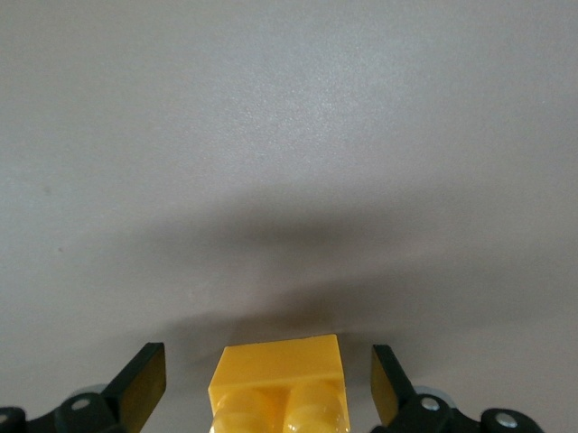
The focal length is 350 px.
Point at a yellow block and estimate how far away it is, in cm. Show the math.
Position in the image: (277, 387)
Endpoints: (209, 392), (344, 383)
Apparent span = sqrt((344 - 209)^2 + (392 - 383)^2) = 135 px
Real span ≈ 6.2 cm
Distance = focal length * real span / apparent span = 350 * 6.2 / 135 = 16.1 cm
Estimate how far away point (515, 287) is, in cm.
18.4
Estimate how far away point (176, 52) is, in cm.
16.8
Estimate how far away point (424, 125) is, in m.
0.172
